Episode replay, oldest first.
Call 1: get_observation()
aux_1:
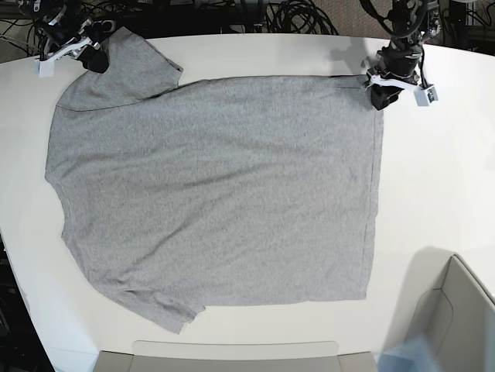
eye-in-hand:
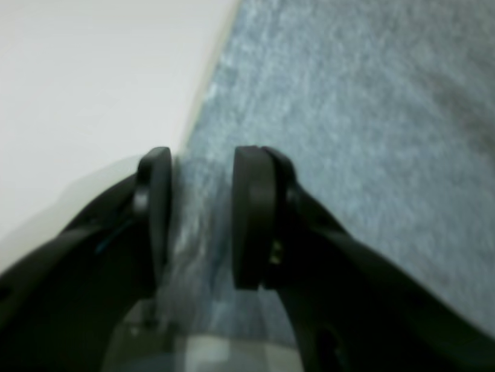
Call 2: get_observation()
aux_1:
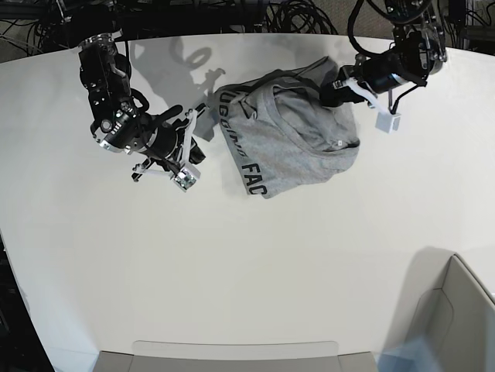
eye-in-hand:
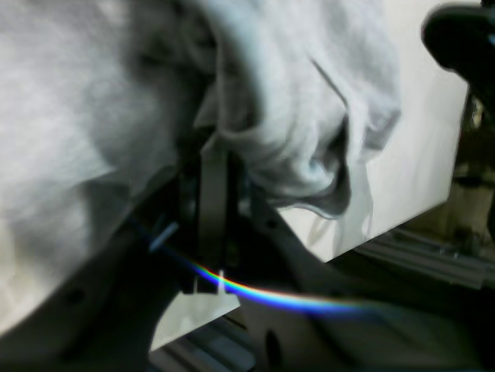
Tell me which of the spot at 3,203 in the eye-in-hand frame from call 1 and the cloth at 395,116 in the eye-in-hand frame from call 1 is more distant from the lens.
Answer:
It would be the cloth at 395,116 in the eye-in-hand frame from call 1.
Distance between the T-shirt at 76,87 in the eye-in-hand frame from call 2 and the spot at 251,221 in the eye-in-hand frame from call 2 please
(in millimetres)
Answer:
I get 95 mm.
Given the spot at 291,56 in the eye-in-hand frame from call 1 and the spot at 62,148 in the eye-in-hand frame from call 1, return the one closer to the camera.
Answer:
The spot at 62,148 in the eye-in-hand frame from call 1, it seems.
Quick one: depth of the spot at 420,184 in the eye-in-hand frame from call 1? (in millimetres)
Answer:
Maybe 179 mm.
